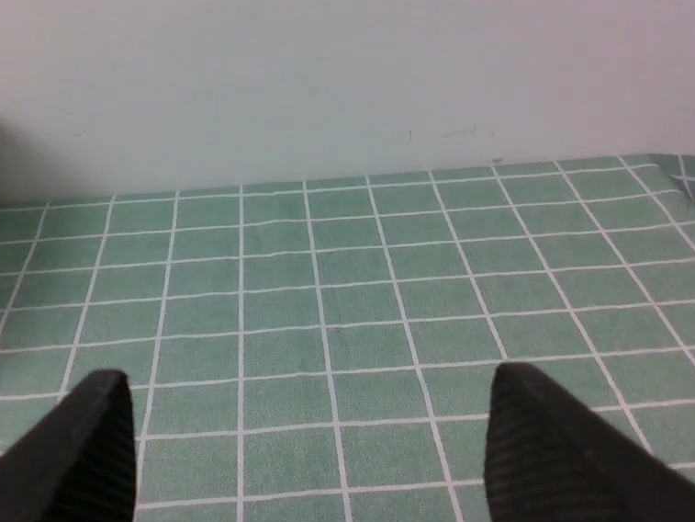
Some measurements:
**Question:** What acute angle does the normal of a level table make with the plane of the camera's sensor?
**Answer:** 34 degrees.

